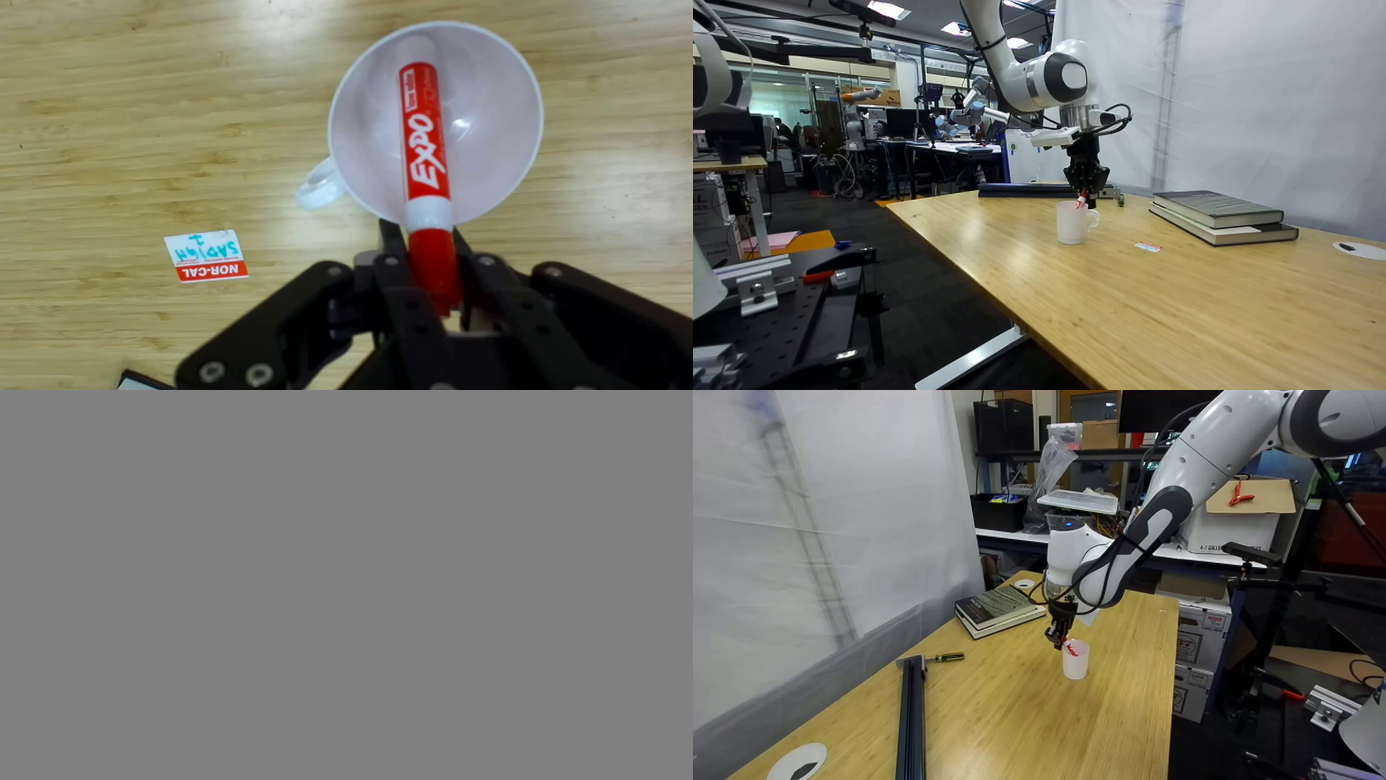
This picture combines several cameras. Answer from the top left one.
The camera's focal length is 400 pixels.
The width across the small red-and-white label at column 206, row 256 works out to 5.2 centimeters.
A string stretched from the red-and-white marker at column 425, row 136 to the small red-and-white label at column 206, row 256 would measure 18.4 centimeters.
